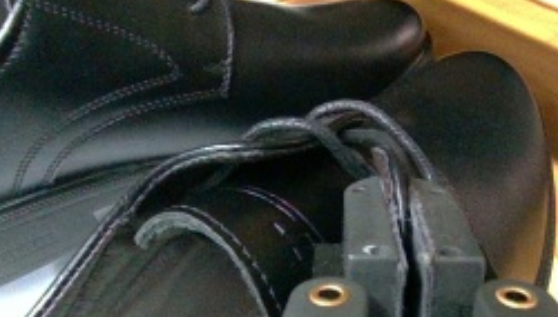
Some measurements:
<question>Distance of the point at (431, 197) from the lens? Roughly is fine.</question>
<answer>about 91 mm</answer>
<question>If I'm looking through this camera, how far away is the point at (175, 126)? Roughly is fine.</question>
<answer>about 191 mm</answer>
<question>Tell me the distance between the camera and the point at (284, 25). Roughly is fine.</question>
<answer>about 216 mm</answer>
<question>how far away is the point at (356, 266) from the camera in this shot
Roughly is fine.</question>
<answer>about 74 mm</answer>
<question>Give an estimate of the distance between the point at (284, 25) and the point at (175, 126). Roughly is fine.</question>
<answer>about 67 mm</answer>
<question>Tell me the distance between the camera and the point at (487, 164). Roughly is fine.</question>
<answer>about 156 mm</answer>
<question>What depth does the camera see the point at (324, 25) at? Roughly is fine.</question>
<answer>about 230 mm</answer>
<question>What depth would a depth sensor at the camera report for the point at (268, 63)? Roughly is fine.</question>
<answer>about 205 mm</answer>
